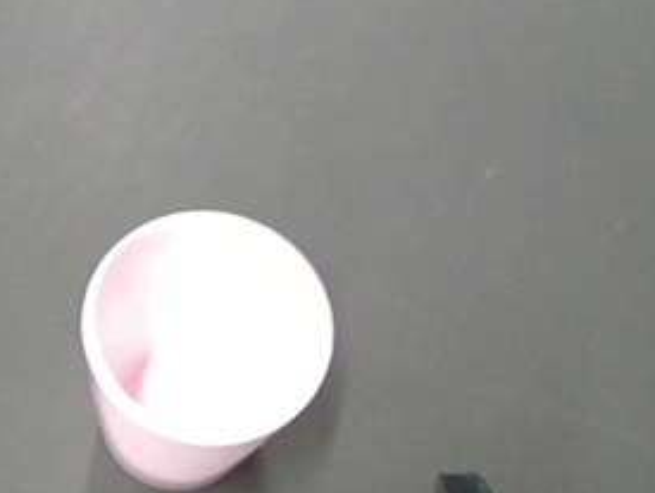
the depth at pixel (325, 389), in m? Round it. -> 0.36 metres.
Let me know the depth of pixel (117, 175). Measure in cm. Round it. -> 39 centimetres.
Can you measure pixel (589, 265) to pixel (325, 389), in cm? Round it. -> 14 centimetres.
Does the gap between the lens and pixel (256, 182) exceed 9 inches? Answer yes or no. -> Yes.
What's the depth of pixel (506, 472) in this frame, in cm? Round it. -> 36 centimetres.
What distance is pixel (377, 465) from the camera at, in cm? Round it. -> 35 centimetres.
